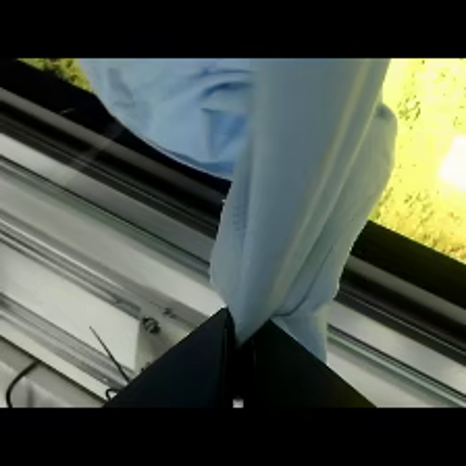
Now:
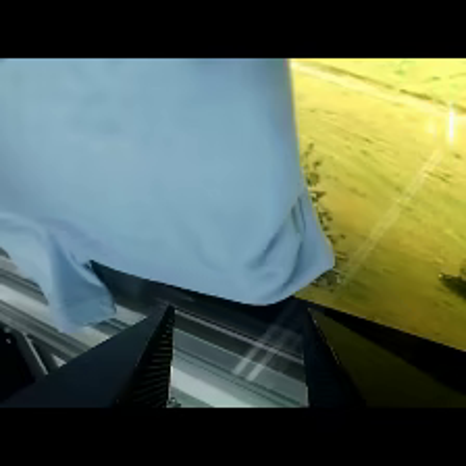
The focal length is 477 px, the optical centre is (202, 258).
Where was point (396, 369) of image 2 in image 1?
on the gripper
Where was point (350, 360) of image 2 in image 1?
on the gripper
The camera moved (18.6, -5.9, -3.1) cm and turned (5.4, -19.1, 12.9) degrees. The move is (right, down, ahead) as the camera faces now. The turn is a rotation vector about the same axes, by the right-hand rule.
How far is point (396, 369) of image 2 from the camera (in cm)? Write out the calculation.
Same point in image 1: it moves with the camera, so can't triangulate
Depth ≈ 12.2 cm
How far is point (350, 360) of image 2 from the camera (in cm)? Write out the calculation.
Same point in image 1: it moves with the camera, so can't triangulate
Depth ≈ 13.8 cm
